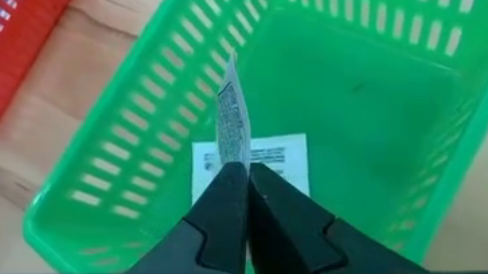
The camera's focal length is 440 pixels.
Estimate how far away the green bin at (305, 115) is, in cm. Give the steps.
Actual size ≈ 11.3 cm
Edges: (140, 31), (456, 192)
Size in the image = √((456 - 140)² + (192 - 31)²) = 355 px
Depth = focal length · actual size / size in the image = 440 · 11.3 / 355 = 14.0 cm
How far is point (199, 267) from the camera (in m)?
0.060
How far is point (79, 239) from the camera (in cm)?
15.8
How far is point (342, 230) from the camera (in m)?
0.072
